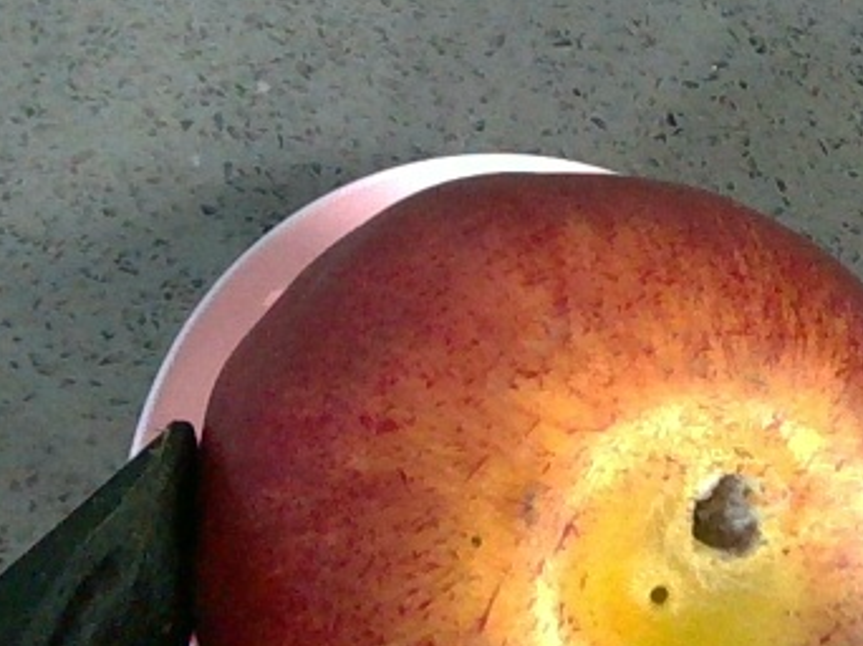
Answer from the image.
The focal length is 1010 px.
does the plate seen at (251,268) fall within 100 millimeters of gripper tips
Yes
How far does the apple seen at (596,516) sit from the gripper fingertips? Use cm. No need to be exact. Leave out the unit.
3
